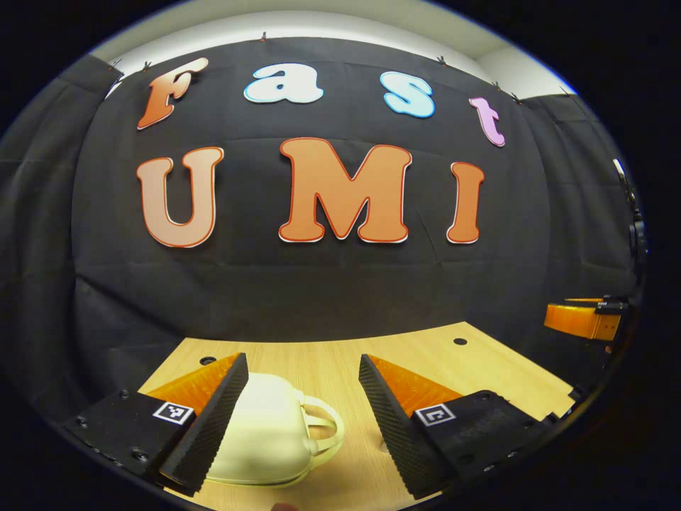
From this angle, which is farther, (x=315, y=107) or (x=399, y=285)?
(x=399, y=285)

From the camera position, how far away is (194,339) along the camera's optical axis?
28.80 inches

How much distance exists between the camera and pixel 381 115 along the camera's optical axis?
545 mm

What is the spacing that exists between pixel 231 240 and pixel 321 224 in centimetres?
28.1

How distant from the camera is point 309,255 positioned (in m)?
0.695

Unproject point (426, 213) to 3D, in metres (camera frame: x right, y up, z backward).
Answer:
(0.270, 0.146, -0.658)

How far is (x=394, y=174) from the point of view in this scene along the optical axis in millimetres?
605

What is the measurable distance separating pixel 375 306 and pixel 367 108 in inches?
28.96

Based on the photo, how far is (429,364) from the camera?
22.42 inches

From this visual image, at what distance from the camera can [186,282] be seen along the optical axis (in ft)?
2.125

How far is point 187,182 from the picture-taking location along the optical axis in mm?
527

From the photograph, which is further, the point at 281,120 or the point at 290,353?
the point at 290,353

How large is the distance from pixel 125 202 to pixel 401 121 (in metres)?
0.927

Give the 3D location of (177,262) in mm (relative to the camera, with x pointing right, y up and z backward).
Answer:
(-541, -26, -618)

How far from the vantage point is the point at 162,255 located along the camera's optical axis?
1.944 ft

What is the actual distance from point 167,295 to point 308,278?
1.746 feet
